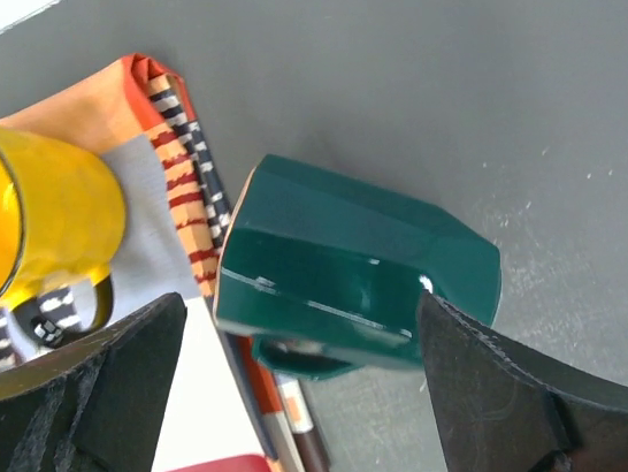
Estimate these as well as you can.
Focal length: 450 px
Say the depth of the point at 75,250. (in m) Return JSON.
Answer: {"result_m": 0.216}
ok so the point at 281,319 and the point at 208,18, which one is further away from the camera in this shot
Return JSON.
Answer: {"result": "point at 208,18"}
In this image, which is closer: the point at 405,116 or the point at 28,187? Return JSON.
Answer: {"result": "point at 28,187"}
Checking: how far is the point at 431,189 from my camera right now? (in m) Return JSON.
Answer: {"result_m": 0.241}
